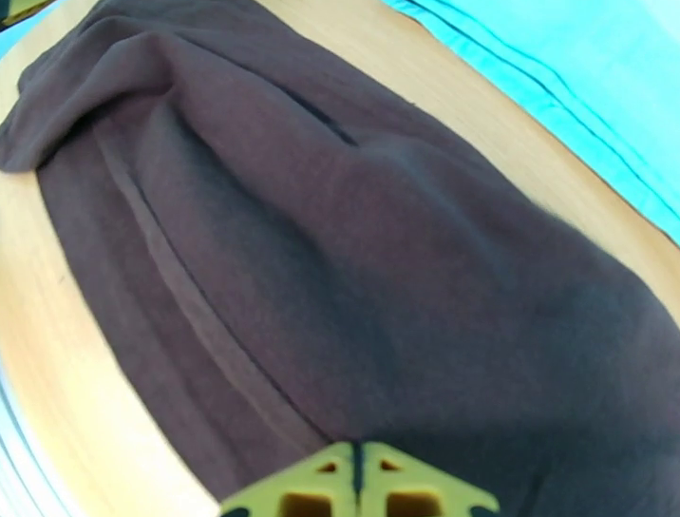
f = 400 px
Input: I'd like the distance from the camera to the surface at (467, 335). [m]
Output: I'd estimate 0.177 m.
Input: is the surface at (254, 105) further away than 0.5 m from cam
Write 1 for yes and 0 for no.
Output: 0
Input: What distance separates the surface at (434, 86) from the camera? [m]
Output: Looks like 0.240 m.
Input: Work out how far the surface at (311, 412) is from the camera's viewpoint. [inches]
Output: Somewhere near 6.6 in.
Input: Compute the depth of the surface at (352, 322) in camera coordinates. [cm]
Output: Approximately 18.1 cm.
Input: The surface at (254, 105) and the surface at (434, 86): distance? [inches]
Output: roughly 4.6 in
